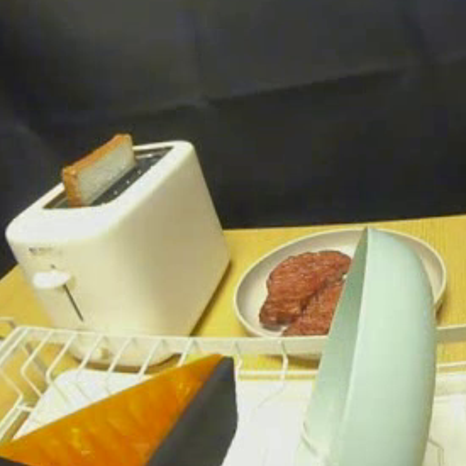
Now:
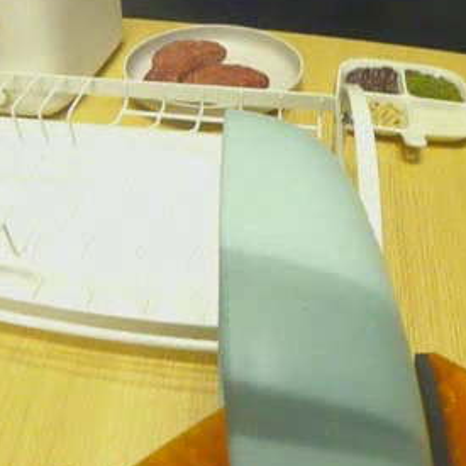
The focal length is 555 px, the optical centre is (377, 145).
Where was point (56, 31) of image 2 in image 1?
[144, 276]
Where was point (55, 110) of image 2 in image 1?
[162, 360]
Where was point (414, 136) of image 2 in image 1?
out of view
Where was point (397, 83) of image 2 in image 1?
out of view
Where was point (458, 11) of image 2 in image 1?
out of view
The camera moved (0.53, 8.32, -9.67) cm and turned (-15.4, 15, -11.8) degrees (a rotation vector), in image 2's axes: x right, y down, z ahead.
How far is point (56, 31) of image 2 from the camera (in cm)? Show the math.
Same point in image 1: (144, 276)
Lens distortion: too large to triangulate
Estimated depth: about 44.0 cm
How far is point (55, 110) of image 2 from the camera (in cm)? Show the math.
Same point in image 1: (162, 360)
Lens distortion: too large to triangulate
Estimated depth: about 46.9 cm
